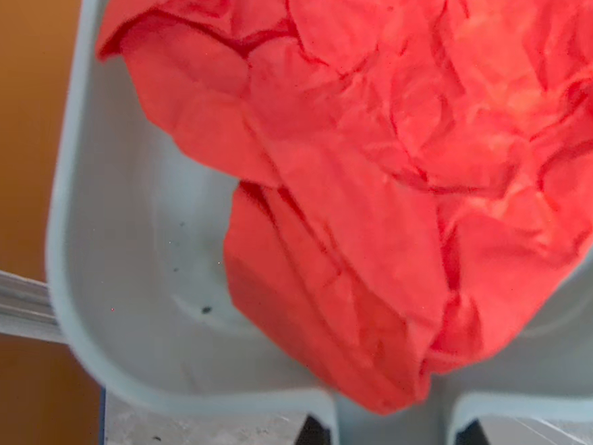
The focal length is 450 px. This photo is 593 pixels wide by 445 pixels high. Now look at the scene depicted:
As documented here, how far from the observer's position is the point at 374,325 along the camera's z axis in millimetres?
70

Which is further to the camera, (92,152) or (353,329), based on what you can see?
(92,152)

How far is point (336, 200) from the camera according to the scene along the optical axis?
0.071 metres

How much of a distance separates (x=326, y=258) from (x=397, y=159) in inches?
0.76

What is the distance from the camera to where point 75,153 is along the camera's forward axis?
0.092 m

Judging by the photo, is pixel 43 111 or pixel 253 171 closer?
pixel 253 171

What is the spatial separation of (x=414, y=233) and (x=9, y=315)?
0.654 metres

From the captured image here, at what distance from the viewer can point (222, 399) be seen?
0.265 ft

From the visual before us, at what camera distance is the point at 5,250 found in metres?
0.574

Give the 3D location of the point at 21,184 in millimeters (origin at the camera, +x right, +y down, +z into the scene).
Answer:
(-252, -39, 495)

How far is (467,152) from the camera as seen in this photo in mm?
73

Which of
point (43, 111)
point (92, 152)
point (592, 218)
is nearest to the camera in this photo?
point (592, 218)

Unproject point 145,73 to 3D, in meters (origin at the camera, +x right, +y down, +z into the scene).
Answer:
(-0.025, -0.025, 0.083)

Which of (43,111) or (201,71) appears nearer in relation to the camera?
(201,71)

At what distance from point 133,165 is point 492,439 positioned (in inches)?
15.39

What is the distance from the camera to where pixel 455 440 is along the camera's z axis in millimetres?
79

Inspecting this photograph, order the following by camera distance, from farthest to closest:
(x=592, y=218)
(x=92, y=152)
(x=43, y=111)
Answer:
(x=43, y=111) → (x=92, y=152) → (x=592, y=218)

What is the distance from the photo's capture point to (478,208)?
0.069m

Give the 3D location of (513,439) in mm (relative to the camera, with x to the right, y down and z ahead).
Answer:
(183, 169, 378)

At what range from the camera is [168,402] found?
8.1 cm

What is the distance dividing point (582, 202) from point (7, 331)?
676 millimetres

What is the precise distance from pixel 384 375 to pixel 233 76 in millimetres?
53
